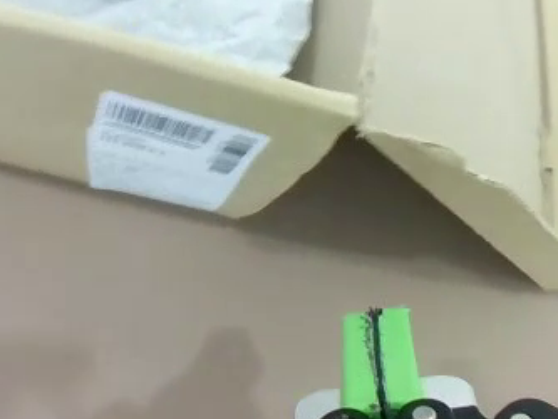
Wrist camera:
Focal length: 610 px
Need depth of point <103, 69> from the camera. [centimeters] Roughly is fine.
Looks like 15cm.
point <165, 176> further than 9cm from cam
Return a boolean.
True
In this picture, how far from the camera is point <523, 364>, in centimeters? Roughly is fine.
About 30cm from the camera.
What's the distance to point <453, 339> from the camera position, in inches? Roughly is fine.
The depth is 11in.
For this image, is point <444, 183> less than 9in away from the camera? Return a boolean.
True
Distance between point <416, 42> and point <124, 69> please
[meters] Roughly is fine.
Looks like 0.09m.
